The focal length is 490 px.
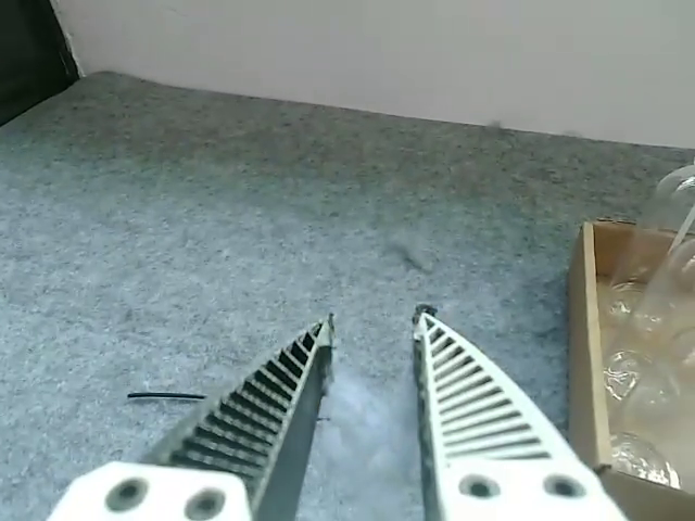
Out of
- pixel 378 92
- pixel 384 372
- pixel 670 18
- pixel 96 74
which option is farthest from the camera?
pixel 96 74

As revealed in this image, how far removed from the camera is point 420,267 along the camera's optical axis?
12.73 inches

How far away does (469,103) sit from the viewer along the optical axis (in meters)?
0.436

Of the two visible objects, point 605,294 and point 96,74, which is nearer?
point 605,294

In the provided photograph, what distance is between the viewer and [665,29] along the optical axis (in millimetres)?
355

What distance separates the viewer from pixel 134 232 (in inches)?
14.05

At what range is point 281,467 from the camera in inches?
3.64

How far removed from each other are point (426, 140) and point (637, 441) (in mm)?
282

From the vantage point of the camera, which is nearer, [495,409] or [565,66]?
[495,409]

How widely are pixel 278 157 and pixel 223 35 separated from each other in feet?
0.473

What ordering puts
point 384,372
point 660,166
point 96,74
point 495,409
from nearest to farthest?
1. point 495,409
2. point 384,372
3. point 660,166
4. point 96,74

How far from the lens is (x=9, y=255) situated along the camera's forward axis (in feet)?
1.126

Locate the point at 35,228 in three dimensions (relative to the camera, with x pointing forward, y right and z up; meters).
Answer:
(0.363, -0.230, 0.024)

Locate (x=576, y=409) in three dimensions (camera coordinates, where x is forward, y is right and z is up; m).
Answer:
(0.233, 0.109, -0.071)

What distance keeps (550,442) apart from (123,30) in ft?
1.805

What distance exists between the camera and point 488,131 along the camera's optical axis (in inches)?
17.20

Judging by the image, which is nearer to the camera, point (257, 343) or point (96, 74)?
point (257, 343)

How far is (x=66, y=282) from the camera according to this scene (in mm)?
324

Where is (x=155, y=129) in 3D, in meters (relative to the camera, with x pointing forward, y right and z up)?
(0.457, -0.178, 0.121)

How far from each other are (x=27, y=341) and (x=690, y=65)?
492mm

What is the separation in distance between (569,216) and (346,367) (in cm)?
20.2

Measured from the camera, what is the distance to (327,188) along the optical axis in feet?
1.270

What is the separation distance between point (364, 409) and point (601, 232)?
0.578 feet
